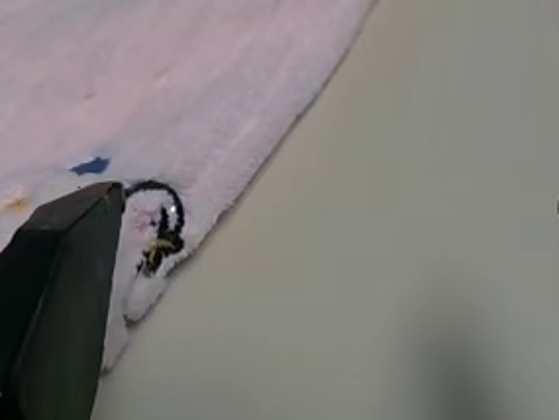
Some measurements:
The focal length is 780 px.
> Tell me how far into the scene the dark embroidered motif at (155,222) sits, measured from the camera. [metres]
0.174 metres
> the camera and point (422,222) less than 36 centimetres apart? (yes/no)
Yes
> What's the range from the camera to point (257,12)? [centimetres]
21.8 centimetres
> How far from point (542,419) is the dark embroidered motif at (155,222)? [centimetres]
8.9 centimetres
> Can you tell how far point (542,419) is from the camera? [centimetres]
15.4 centimetres
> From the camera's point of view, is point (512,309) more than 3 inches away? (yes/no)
Yes
